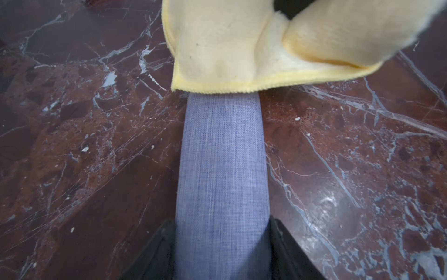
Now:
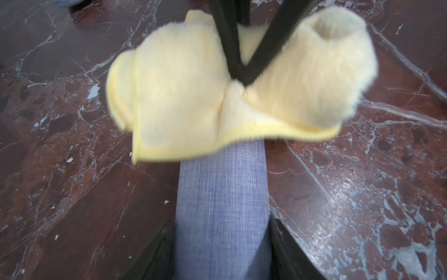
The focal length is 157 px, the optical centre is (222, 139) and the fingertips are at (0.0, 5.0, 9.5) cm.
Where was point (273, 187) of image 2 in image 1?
[301, 189]
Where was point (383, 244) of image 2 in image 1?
[405, 248]
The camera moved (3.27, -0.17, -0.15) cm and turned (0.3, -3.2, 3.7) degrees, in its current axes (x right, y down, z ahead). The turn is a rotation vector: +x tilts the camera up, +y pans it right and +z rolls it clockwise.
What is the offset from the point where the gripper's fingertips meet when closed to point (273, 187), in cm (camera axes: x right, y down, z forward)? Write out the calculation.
Same point in image 1: (301, 189)
Lens distortion: small
Corrected for the turn = (301, 189) rotated by (-0.3, 3.2, -3.7) degrees = (316, 186)
Disparity in x = 316 - 273 = 43 px
Pixels from centre = 316 - 222 = 94 px
Depth = (focal length * move right - pixels from centre * move ahead) / disparity = (157 * 3.27 - 94 * (-0.15)) / 43 = (513.39 - (-14.1)) / 43 = 527.49 / 43 = 12.3 cm
Right of the camera: about 4.0 cm
Down from the camera: about 3.5 cm
From the fingertips = (right, down, depth) - fingertips = (4.0, 3.5, 12.3) - (0.0, 5.0, 9.5) = (4.0, -1.5, 2.8) cm
Would the fingertips close on that exact spot? no
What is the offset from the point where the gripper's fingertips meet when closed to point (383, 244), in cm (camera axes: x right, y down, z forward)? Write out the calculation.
Same point in image 1: (405, 248)
Lens distortion: small
Corrected for the turn = (405, 248) rotated by (-0.3, 3.2, -3.7) degrees = (435, 244)
Disparity in x = 435 - 383 = 52 px
Pixels from centre = 435 - 222 = 213 px
Depth = (focal length * move right - pixels from centre * move ahead) / disparity = (157 * 3.27 - 213 * (-0.15)) / 52 = (513.39 - (-31.95)) / 52 = 545.34 / 52 = 10.5 cm
Right of the camera: about 10.8 cm
Down from the camera: about 6.6 cm
From the fingertips = (right, down, depth) - fingertips = (10.8, 6.6, 10.5) - (0.0, 5.0, 9.5) = (10.8, 1.6, 1.0) cm
Would the fingertips close on that exact spot? no
